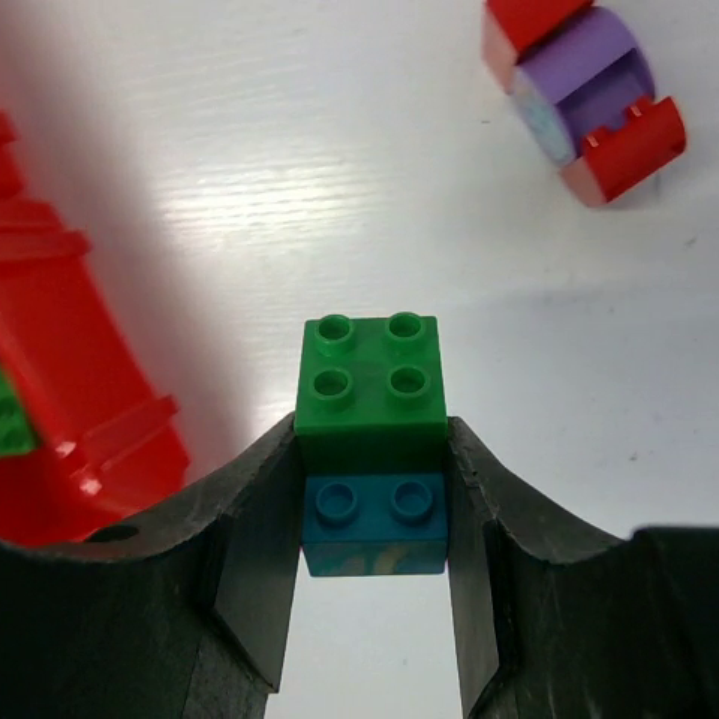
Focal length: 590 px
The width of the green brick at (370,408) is 3.3 centimeters.
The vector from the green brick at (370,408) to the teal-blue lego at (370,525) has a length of 2.6 centimeters.
